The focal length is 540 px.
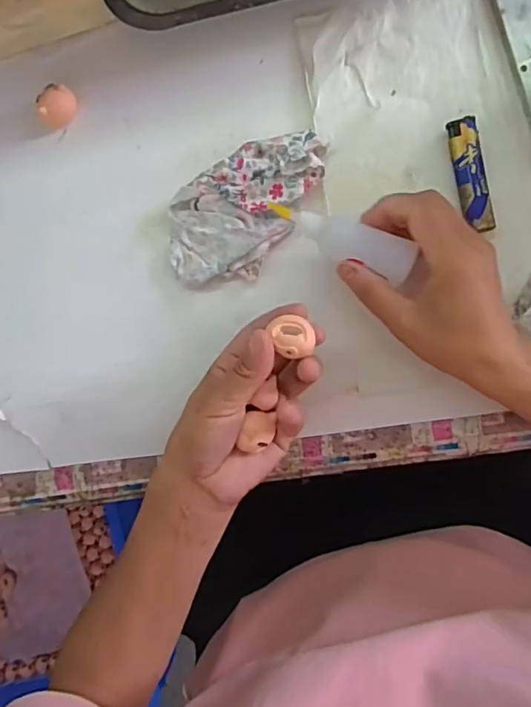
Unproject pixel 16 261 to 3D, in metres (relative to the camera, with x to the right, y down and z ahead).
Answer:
(-0.195, -0.072, 0.423)

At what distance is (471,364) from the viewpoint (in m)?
0.331

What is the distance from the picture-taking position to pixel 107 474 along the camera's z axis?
16.37 inches

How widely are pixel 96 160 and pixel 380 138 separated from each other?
0.218 metres

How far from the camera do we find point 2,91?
1.373 ft

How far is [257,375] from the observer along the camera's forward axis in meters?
0.323

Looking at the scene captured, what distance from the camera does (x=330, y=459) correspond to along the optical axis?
40.6 cm

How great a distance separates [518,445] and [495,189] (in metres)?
0.188

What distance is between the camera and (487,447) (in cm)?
39.8

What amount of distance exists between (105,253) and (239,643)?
1.067 ft

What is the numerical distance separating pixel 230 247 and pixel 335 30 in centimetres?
17.8

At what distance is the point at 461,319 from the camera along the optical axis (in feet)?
1.066

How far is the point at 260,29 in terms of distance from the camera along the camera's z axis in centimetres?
40.6

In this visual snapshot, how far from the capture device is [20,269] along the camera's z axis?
42.1cm

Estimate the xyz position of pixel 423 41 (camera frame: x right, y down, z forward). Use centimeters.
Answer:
(11.6, -22.8, 39.4)

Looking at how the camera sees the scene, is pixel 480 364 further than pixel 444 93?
No

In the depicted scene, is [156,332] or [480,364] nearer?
[480,364]

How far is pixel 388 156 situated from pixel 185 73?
167mm

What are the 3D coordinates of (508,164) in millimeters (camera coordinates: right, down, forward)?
(176, -137, 390)

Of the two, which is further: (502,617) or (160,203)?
(160,203)

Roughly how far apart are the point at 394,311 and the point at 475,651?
0.216 meters
